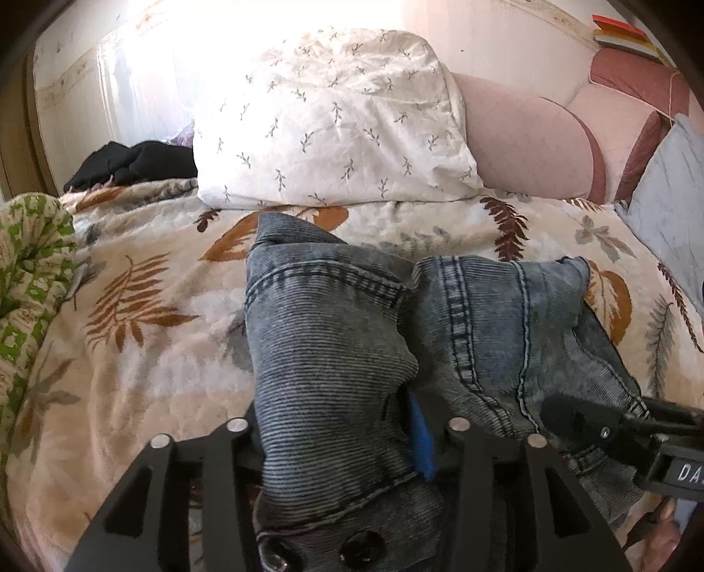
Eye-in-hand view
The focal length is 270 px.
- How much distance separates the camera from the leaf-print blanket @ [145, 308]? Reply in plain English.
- The estimated depth of the leaf-print blanket @ [145, 308] from the camera is 0.190 meters.
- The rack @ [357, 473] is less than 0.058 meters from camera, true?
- There isn't a rack in this view.
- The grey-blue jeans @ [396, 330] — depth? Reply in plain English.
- The distance from the camera to the grey-blue jeans @ [396, 330] comes out to 0.114 meters.
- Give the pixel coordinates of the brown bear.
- I'd need a view that shows the brown bear, and this one doesn't.
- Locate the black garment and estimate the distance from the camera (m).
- [132, 165], 0.300 meters
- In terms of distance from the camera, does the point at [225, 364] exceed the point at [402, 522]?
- Yes
